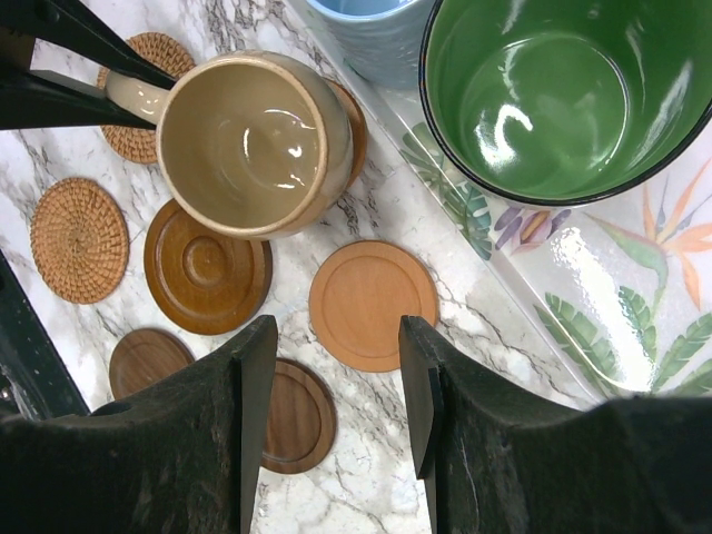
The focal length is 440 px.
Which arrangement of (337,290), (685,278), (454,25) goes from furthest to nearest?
1. (337,290)
2. (685,278)
3. (454,25)

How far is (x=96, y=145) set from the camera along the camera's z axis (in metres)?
0.362

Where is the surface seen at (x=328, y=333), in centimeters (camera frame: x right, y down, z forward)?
(-2.1, 4.5, 30.7)

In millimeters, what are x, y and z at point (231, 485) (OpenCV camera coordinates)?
(-26, 45, 91)

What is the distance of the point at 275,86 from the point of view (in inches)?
9.04

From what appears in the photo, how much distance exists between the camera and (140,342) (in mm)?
359

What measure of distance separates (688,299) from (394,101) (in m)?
0.206

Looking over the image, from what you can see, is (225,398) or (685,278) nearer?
(225,398)

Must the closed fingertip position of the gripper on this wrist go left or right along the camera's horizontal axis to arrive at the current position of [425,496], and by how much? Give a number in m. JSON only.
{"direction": "right", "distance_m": 0.023}

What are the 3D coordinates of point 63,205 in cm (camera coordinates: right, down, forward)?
(-25.3, -5.5, 37.3)

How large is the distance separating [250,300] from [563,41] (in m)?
0.254

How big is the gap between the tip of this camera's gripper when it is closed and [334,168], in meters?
0.099

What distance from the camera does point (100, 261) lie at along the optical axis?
366mm

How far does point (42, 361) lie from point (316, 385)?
11.06 inches

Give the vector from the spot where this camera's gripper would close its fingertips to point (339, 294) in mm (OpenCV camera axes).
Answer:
(-6, -1, 153)

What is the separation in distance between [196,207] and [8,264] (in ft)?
1.021

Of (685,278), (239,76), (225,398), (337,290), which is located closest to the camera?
(225,398)

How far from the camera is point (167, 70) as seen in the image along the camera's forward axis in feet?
1.079

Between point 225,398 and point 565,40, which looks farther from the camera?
point 565,40

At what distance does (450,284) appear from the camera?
0.936 ft

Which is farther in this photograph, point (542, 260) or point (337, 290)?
point (337, 290)

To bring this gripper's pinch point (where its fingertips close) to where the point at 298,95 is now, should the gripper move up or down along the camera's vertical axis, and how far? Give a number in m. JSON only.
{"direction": "up", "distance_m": 0.110}

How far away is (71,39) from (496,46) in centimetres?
21.1

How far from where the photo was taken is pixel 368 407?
12.23 inches

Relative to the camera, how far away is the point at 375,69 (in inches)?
9.80

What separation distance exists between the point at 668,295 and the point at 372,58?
210 mm

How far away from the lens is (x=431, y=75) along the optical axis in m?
0.170
